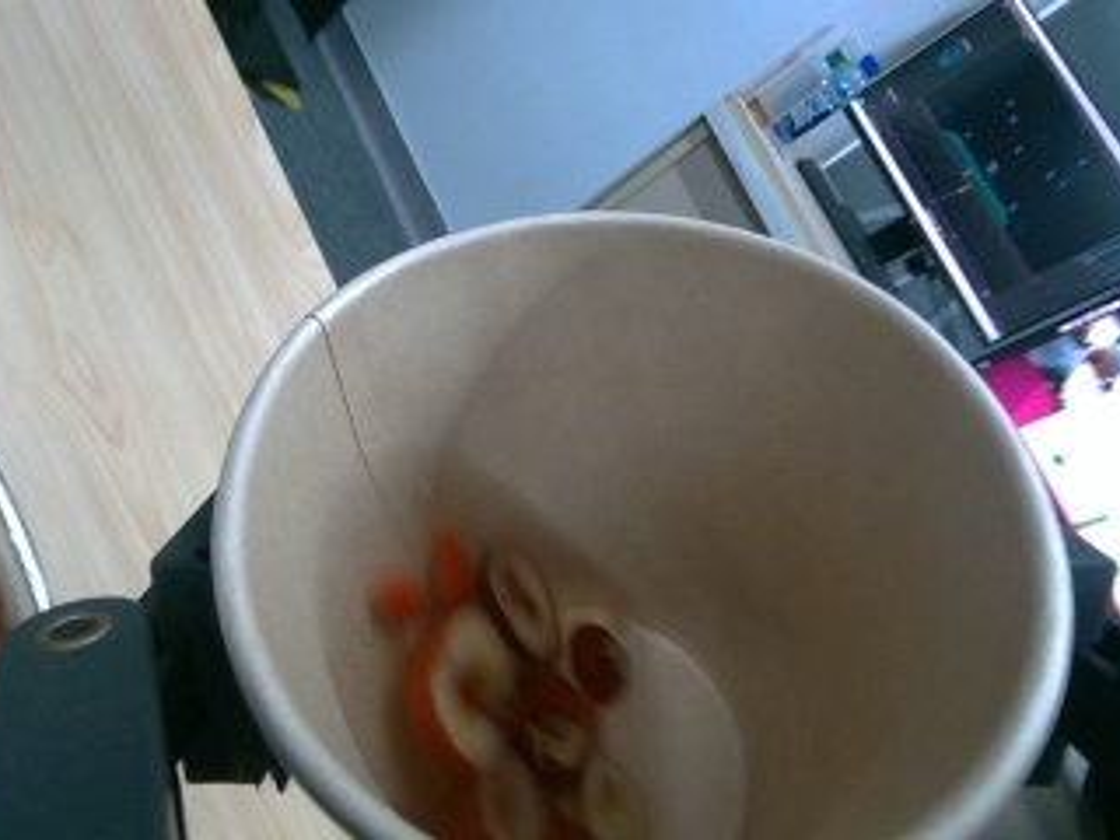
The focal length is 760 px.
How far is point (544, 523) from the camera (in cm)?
13.0
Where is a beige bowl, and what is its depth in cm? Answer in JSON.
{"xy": [617, 390], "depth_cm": 11.5}
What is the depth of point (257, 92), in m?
1.556
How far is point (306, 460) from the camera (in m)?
0.084
